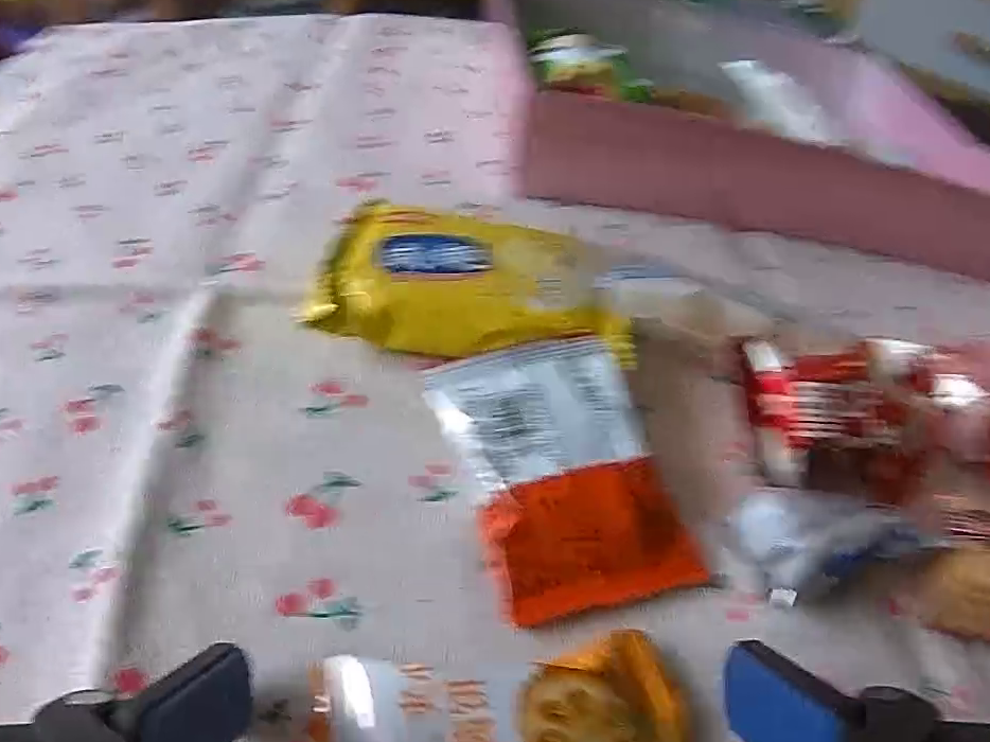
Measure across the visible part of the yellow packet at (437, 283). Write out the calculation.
Actual span: about 8.1 cm
Edge pixels: (321, 266), (605, 309)
Span in the image = sqrt((605 - 321)^2 + (309 - 266)^2) = 287 px
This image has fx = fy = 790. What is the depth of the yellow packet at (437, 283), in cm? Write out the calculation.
Depth = focal length * actual span / span in the image = 790 * 8.1 / 287 = 22.3 cm
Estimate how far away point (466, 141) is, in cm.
32.2
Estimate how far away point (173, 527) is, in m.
0.176
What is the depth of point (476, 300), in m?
0.211
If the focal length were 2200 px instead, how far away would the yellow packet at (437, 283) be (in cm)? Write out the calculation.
Depth = focal length * actual span / span in the image = 2200 * 8.1 / 287 = 62.1 cm
